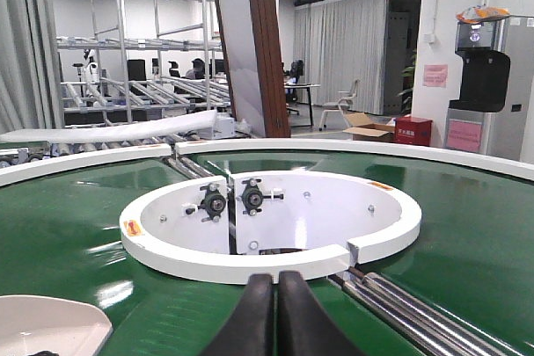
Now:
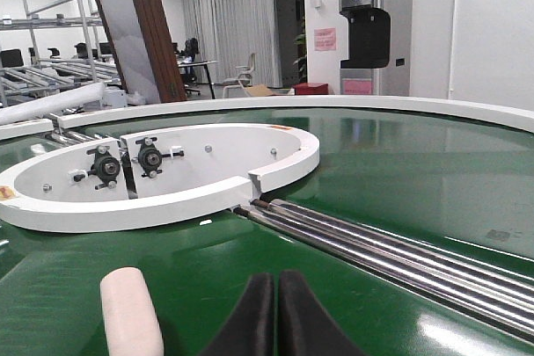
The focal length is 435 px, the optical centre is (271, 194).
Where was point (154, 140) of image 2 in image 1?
[258, 181]
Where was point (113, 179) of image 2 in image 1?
[218, 214]
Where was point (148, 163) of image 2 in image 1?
[250, 203]
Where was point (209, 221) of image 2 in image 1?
hidden
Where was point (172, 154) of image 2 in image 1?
[273, 196]
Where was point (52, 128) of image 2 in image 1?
[169, 153]
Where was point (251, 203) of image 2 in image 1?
[346, 270]
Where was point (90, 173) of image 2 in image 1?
[199, 207]
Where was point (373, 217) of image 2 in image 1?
[473, 314]
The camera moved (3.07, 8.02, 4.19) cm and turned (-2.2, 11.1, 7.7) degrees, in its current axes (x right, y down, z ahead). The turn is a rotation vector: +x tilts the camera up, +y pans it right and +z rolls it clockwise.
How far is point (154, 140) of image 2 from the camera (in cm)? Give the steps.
In image 1: (258, 181)
Lens distortion: small
Without the rotation = (258, 181) rotated by (2.2, -11.1, -7.7) degrees = (169, 171)
Shift in y = 171 - 140 = 31 px
Pixels from centre = 171 - 194 = -23 px
Depth = (focal length × move down - pixels from centre × move ahead) / shift = (435 × 8.02 - (-23) × 4.19) / 31 = (3488.7 - (-96.37)) / 31 = 3585.07 / 31 = 115.6 cm
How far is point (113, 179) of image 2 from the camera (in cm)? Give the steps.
In image 1: (218, 214)
Lens distortion: small
Without the rotation = (218, 214) rotated by (2.2, -11.1, -7.7) degrees = (132, 211)
Shift in y = 211 - 179 = 32 px
Pixels from centre = 211 - 194 = 17 px
Depth = (focal length × move down - pixels from centre × move ahead) / shift = (435 × 8.02 - 17 × 4.19) / 32 = (3488.7 - 71.23) / 32 = 3417.47 / 32 = 106.8 cm
